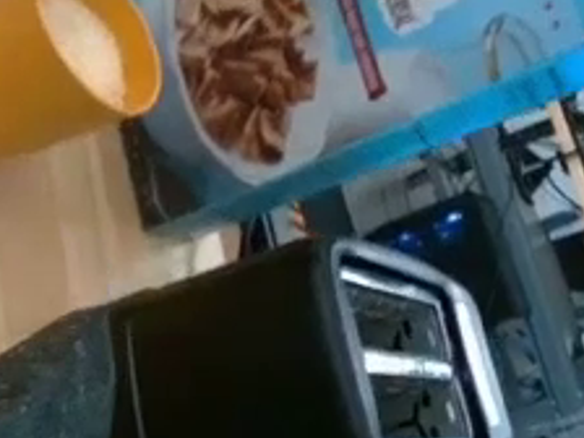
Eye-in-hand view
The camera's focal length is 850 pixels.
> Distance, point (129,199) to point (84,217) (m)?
0.047 metres
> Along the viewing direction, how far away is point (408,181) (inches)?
141.0 inches
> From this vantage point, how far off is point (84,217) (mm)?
475 millimetres
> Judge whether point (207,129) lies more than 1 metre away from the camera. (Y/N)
N
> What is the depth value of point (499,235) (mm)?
2970 millimetres
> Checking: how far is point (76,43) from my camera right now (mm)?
386 millimetres
